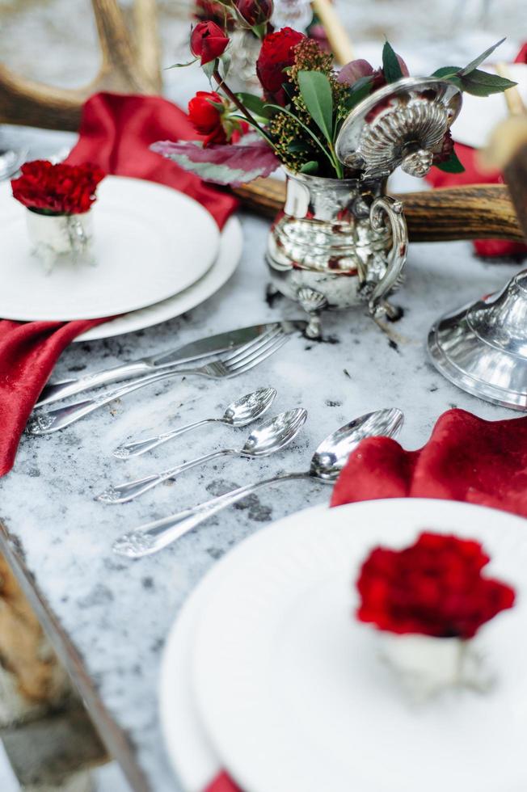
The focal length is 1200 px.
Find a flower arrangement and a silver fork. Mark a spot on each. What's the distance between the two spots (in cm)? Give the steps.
Flower arrangement: at (290, 99), depth ≈ 81.6 cm
Silver fork: at (208, 370), depth ≈ 85.3 cm
Offset in the image plane ≈ 19.2 cm
Depth offset = 85.3 - 81.6 = 3.7 cm
Distance = sqrt(offset in the image plane^2 + depth offset^2) = sqrt(19.2^2 + 3.7^2) = 19.6 cm
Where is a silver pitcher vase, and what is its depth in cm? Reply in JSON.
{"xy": [337, 246], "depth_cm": 85.1}
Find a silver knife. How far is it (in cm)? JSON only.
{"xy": [163, 360], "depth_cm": 85.6}
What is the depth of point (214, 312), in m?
0.932
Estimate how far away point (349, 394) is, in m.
0.845
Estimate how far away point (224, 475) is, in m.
0.776
